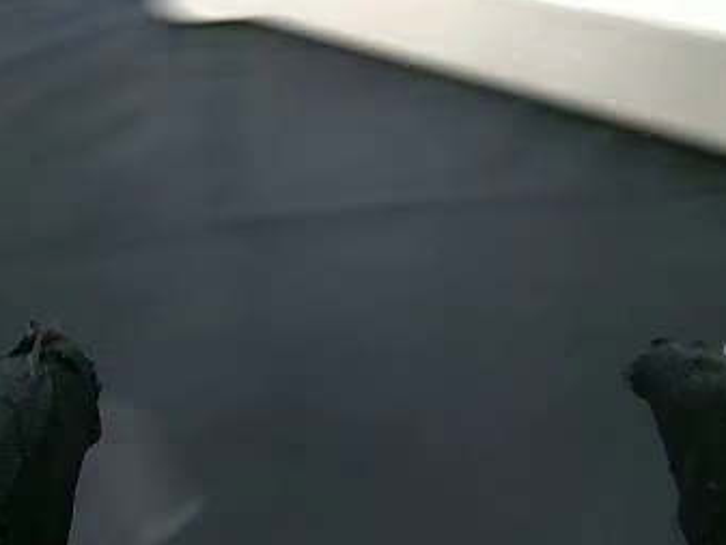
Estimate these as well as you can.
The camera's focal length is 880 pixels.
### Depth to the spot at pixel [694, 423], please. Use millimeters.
93 mm

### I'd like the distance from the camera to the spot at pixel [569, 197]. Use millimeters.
259 mm

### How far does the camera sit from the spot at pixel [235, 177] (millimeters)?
267 mm

